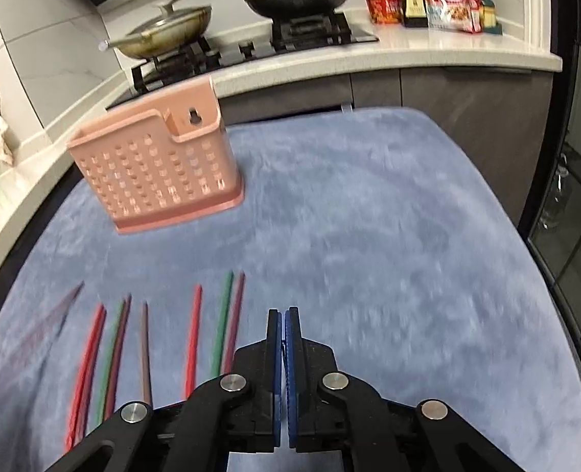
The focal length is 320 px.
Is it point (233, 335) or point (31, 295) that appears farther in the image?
point (31, 295)

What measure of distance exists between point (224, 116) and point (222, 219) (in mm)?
429

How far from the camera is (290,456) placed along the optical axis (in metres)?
0.177

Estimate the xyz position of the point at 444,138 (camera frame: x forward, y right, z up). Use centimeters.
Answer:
(40.5, 22.3, 14.1)

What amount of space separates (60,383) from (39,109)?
31.43 inches

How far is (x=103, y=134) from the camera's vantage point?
0.279m

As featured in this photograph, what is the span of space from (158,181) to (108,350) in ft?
0.634

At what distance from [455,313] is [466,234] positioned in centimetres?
9.3

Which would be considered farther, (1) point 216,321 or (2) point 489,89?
(2) point 489,89

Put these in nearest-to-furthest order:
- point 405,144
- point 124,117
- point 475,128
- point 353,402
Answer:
point 353,402 → point 124,117 → point 405,144 → point 475,128

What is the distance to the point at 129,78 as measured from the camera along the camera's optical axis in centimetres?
108.1

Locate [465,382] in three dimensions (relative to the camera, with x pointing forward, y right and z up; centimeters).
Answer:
(18.7, 12.8, -10.5)

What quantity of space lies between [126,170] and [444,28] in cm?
97.7

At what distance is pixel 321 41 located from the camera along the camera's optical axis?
72.0 centimetres

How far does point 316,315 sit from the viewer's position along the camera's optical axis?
0.830 feet

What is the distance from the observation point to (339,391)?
0.074m

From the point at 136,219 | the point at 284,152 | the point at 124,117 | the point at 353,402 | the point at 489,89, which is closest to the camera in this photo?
the point at 353,402

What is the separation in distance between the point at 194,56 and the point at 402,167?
794mm

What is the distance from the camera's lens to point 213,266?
314mm

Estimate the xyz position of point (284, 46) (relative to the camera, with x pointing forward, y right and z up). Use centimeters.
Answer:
(74.2, -1.3, 51.0)

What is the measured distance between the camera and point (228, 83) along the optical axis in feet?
2.070

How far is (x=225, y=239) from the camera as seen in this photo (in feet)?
1.111

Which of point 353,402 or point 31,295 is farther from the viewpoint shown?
point 31,295
